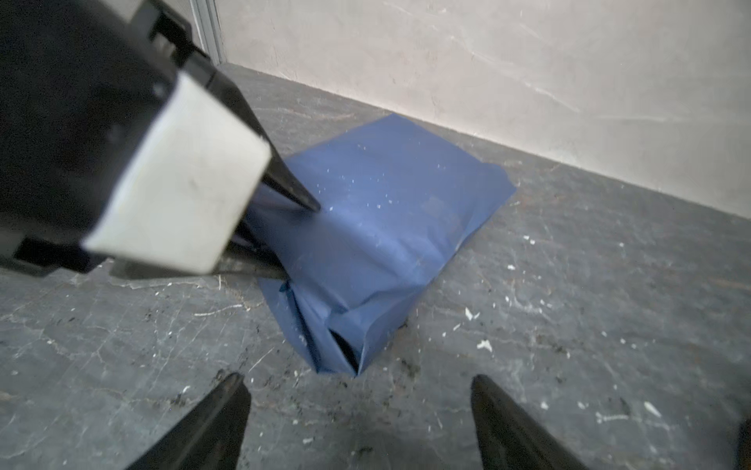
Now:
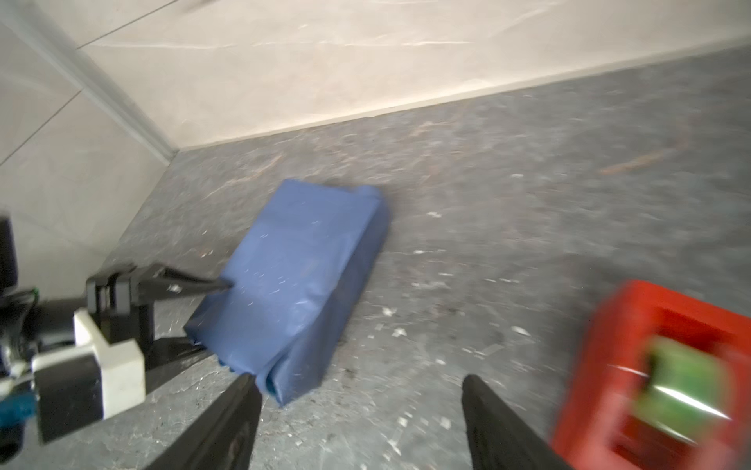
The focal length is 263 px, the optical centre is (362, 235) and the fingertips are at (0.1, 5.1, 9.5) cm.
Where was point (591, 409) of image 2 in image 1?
out of view
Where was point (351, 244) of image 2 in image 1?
[483, 212]
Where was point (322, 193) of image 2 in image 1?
[437, 144]
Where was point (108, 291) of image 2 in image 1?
[175, 49]
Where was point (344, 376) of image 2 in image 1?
[397, 368]
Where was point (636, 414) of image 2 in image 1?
out of view
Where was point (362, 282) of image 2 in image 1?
[444, 265]
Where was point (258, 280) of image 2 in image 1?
[346, 185]
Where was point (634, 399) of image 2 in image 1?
out of view
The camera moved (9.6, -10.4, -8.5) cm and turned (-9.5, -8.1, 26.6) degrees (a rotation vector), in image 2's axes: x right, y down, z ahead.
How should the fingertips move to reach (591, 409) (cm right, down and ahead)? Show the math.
Same point in image 1: out of view, so can't triangulate
Depth by eye ≈ 16.0 cm
Right of the camera ≈ 14.0 cm
Down from the camera ≈ 9.9 cm
Offset = (right, down, depth) - fingertips = (14.0, 9.9, 16.0) - (0.1, 5.1, 9.5) = (13.9, 4.8, 6.5) cm
Between the fingers? no
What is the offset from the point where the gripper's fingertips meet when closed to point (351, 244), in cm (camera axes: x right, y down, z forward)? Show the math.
Same point in image 1: (483, 212)
Lens distortion: small
Without the rotation = (483, 212) rotated by (9.5, 8.1, -26.6) degrees = (500, 96)
Disparity in x = 500 - 351 = 149 px
Pixels from centre = 500 - 362 = 138 px
Depth = (focal length * move right - pixels from centre * move ahead) / disparity = (263 * 9.6 - 138 * (-8.5)) / 149 = (2524.8 - (-1173)) / 149 = 3697.8 / 149 = 24.8 cm
Right of the camera = (x - centre x) * depth / focal length = (351 - 362) * 24.8 / 263 = -1.0 cm
Down from the camera = (y - centre y) * depth / focal length = (244 - 235) * 24.8 / 263 = 0.8 cm
Offset = (right, down, depth) - fingertips = (-1.0, 0.8, 24.8) - (0.1, 5.1, 9.5) = (-1.1, -4.3, 15.3) cm
Between the fingers? no
